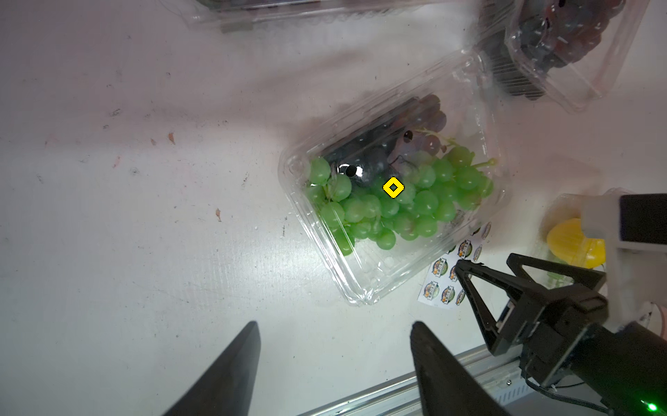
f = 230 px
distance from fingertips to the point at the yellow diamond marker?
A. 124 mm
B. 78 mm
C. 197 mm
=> A
